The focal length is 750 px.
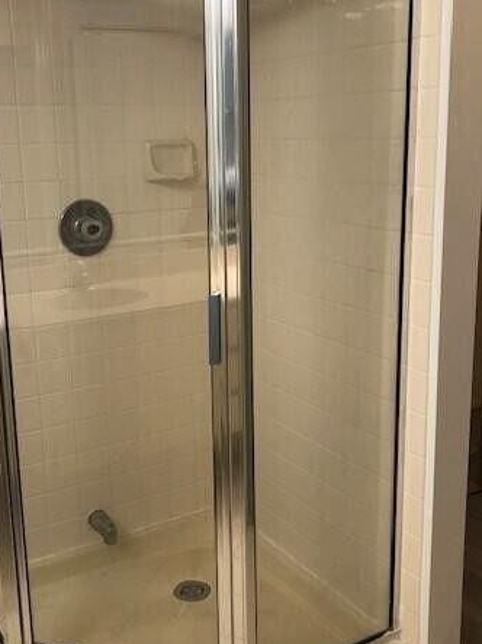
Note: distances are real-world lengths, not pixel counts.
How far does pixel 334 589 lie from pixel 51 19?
5.76ft

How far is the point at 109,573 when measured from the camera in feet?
7.48

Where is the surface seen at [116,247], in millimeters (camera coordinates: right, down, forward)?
(-375, -224, 2238)

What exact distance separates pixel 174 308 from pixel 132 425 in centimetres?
46

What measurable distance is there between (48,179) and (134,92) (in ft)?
1.15

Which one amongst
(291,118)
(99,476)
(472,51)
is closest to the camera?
(472,51)

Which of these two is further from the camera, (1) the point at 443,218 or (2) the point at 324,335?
(2) the point at 324,335

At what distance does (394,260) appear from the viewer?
183cm

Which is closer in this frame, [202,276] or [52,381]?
[202,276]

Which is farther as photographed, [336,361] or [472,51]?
[336,361]

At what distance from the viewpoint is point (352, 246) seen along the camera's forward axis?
1.94 meters

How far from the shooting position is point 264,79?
5.67ft

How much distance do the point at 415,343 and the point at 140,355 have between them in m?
0.92

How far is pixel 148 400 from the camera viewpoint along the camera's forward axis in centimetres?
237

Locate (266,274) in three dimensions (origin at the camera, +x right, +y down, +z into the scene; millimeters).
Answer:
(61, -116, 1797)

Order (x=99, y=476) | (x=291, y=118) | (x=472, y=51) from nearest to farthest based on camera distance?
(x=472, y=51)
(x=291, y=118)
(x=99, y=476)

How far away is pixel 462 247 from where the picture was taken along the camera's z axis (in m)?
1.73

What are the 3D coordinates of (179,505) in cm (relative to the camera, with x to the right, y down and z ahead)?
(-19, 55, 228)

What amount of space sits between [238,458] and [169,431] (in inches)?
26.4

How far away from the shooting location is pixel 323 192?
6.52ft

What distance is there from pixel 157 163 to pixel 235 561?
109 cm

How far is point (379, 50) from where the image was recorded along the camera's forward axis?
1.75m

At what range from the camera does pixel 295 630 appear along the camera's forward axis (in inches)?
77.4
